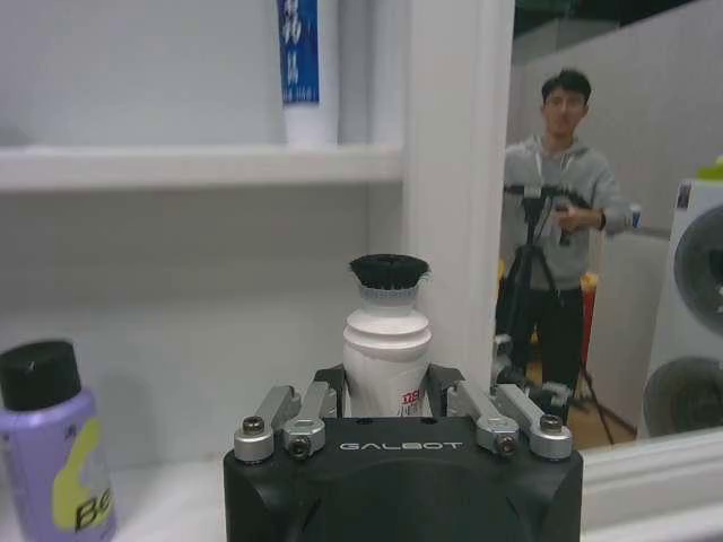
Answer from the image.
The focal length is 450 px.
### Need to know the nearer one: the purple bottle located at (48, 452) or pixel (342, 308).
the purple bottle located at (48, 452)

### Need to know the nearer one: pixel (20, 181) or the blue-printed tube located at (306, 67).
pixel (20, 181)

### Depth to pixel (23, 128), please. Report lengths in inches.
10 in

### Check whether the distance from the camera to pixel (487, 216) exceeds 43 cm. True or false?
false

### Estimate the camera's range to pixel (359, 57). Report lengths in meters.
0.28 m

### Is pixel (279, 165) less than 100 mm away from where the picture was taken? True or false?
false

